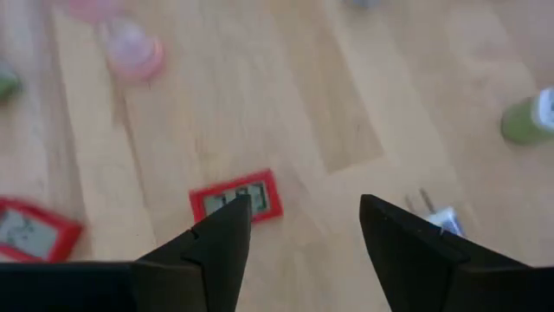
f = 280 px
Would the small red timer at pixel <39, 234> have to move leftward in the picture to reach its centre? No
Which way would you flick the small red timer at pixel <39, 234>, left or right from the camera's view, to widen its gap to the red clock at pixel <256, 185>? Left
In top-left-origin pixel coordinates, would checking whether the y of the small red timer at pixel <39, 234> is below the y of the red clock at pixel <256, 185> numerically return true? No
